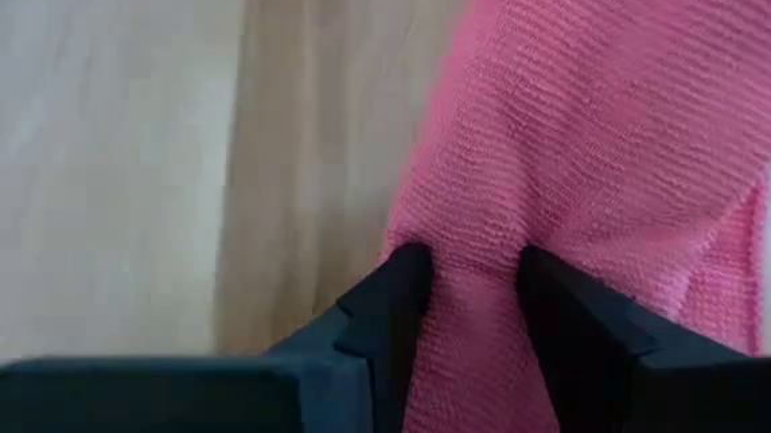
Which way, up or down in its own camera frame, should the end effector shift to point directly at the microfiber cloth at (x=606, y=151)?
A: up B: down
A

